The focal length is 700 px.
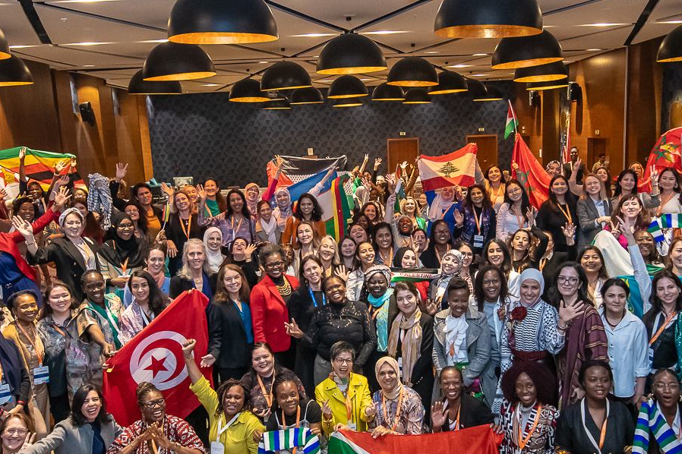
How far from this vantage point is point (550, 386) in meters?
4.32

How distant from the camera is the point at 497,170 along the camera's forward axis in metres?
9.45

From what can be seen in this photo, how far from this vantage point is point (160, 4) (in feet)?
26.1

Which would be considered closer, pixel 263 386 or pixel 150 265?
pixel 263 386

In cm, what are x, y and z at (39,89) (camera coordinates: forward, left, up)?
(1426, 586, 267)

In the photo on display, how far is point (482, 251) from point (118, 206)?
478 centimetres

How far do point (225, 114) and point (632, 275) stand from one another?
63.5ft

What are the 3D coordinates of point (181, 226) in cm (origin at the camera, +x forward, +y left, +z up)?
(771, 170, -1)

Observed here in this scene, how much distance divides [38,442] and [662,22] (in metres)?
9.85

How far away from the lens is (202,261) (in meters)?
5.69

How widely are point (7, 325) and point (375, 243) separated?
3.04m

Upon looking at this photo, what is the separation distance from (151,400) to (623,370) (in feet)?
9.73

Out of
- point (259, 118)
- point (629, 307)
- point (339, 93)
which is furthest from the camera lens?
point (259, 118)

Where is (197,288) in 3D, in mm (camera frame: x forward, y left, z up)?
(5694, 1139, -499)

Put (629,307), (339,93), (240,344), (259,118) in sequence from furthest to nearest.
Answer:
(259,118), (339,93), (240,344), (629,307)

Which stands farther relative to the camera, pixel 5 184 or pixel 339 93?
pixel 339 93

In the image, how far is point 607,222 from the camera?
259 inches

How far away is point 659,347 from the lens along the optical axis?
4.30m

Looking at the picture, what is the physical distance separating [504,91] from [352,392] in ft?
63.5

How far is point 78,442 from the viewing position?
14.4 feet

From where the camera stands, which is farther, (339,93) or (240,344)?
(339,93)

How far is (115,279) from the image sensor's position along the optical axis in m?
5.93

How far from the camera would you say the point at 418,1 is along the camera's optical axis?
27.1 feet
